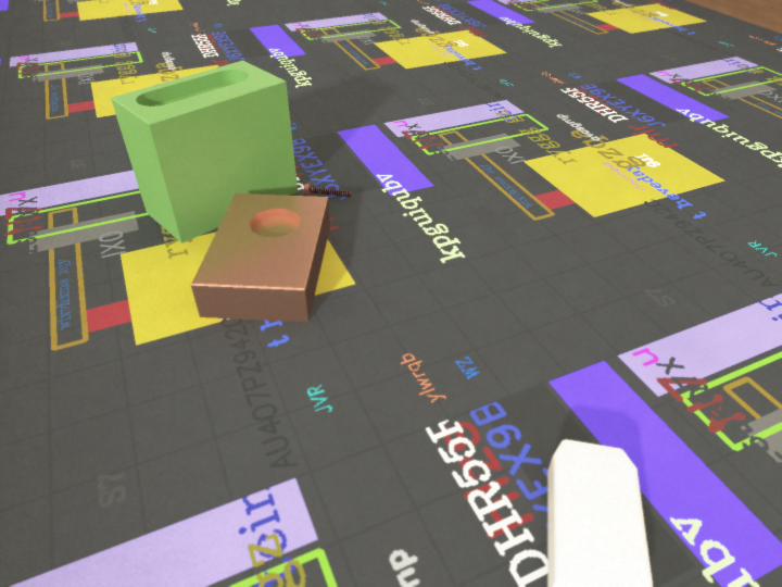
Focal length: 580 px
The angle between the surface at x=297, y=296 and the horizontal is 90 deg.
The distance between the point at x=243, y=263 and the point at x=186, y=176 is 5 cm.
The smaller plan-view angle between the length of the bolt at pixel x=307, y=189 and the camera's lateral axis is 11 deg.
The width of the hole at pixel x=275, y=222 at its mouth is 2 cm.
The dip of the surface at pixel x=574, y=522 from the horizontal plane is 0 deg.
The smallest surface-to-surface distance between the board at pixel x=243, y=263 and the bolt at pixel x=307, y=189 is 2 cm.
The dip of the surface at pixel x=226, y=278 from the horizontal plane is 0 deg.
